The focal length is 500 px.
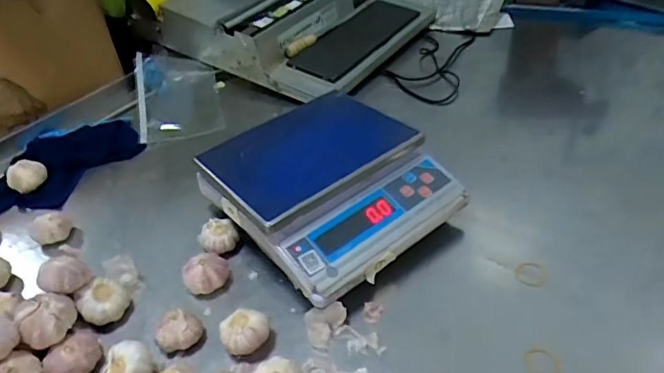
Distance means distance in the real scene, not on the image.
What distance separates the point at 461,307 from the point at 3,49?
0.982 m

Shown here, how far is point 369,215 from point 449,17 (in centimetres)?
107.5

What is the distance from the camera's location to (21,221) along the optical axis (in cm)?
86.0

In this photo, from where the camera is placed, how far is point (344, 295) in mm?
618

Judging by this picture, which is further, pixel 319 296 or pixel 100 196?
pixel 100 196

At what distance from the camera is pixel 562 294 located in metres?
0.641

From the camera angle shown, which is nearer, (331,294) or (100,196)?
(331,294)

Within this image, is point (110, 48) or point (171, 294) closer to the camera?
point (171, 294)

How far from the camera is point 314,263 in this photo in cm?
62.2

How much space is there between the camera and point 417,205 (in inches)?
27.55

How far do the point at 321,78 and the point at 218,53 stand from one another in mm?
237

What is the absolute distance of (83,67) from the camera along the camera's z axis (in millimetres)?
1099

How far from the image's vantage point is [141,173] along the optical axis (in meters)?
0.937

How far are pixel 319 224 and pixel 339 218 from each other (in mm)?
30

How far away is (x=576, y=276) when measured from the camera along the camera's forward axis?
2.165 ft

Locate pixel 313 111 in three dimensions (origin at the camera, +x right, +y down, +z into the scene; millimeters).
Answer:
(-30, -122, 807)

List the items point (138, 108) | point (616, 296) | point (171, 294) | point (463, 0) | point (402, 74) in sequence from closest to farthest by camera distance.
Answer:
point (616, 296), point (171, 294), point (138, 108), point (402, 74), point (463, 0)

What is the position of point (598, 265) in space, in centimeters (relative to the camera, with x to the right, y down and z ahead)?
(36.0, 10.7, 67.1)

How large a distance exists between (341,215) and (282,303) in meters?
0.141

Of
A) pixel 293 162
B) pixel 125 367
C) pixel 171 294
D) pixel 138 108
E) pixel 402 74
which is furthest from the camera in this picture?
pixel 402 74

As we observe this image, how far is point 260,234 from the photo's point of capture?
646 millimetres

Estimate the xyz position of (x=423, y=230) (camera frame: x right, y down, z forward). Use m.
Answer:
(0.124, 0.060, 0.675)

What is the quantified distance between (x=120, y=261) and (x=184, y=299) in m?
0.124
